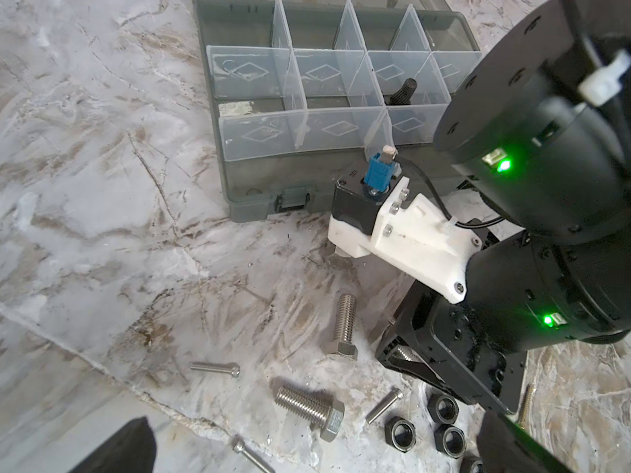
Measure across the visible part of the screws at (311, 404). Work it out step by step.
True span ≈ 4.7 cm
Opposite edges: (286, 385), (340, 426)
Span in pixels = √((340 - 286)² + (426 - 385)²) = 68 px
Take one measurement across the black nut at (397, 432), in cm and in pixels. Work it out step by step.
True span ≈ 2.7 cm
Opposite edges: (384, 424), (415, 443)
Span in pixels = √((415 - 384)² + (443 - 424)²) = 36 px
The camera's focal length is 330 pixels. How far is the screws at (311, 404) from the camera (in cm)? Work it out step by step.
Depth = focal length × true span / span in pixels = 330 × 4.7 / 68 = 22.8 cm
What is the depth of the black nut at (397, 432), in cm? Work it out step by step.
Depth = focal length × true span / span in pixels = 330 × 2.7 / 36 = 24.8 cm
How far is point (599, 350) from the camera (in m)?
0.335
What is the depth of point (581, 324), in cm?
14.9
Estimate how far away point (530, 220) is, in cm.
12.1
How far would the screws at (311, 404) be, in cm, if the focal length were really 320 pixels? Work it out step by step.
Depth = focal length × true span / span in pixels = 320 × 4.7 / 68 = 22.1 cm
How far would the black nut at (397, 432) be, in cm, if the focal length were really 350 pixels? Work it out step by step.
Depth = focal length × true span / span in pixels = 350 × 2.7 / 36 = 26.3 cm
